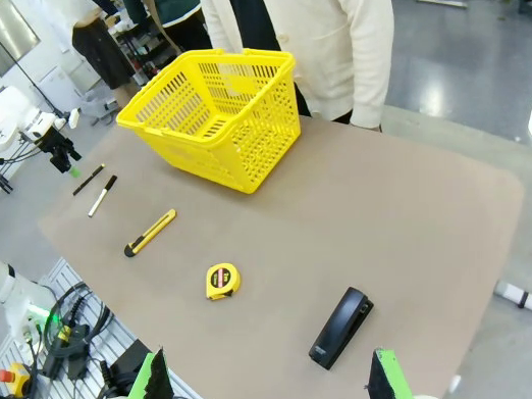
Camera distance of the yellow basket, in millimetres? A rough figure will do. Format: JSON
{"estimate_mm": 829}

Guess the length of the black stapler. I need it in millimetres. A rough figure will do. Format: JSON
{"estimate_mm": 115}

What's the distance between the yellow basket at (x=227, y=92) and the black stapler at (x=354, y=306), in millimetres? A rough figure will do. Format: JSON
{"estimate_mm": 598}

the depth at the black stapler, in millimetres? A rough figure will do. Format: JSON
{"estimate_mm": 489}

